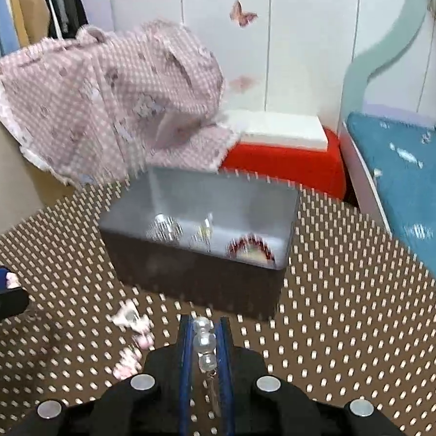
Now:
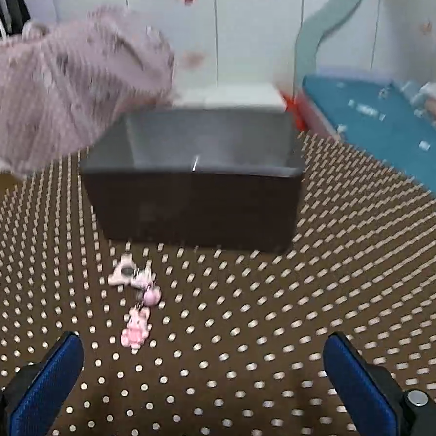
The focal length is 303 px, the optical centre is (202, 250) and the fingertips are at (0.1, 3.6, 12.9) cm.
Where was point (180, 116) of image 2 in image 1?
[201, 177]
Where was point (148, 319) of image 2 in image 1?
[138, 359]
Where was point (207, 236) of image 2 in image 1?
[202, 296]
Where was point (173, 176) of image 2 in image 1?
[174, 249]
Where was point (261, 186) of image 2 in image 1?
[248, 271]
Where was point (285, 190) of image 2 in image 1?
[271, 276]
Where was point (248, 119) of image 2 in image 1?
[262, 189]
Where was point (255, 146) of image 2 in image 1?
[266, 212]
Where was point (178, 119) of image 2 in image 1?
[198, 179]
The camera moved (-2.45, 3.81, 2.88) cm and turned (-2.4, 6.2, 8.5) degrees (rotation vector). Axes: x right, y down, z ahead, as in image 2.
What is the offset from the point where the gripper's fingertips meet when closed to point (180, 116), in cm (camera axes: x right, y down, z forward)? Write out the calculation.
Match in image 1: (201, 177)
Lens distortion: too large to triangulate
Depth by eye ≈ 23.2 cm
Right of the camera ≈ -1.9 cm
Down from the camera ≈ -11.1 cm
From the fingertips = (right, down, depth) − fingertips = (-1.9, -11.1, 23.2) − (0.1, 3.6, 12.9) = (-2.0, -14.7, 10.3) cm
Is that point where the fingertips would close? no
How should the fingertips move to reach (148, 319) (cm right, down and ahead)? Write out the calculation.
Match in image 1: (138, 359)
Lens distortion: too large to triangulate
Depth by eye ≈ 18.1 cm
Right of the camera ≈ -3.4 cm
Down from the camera ≈ 4.2 cm
From the fingertips = (right, down, depth) − fingertips = (-3.4, 4.2, 18.1) − (0.1, 3.6, 12.9) = (-3.5, 0.6, 5.2) cm
Is that point where the fingertips would close? no
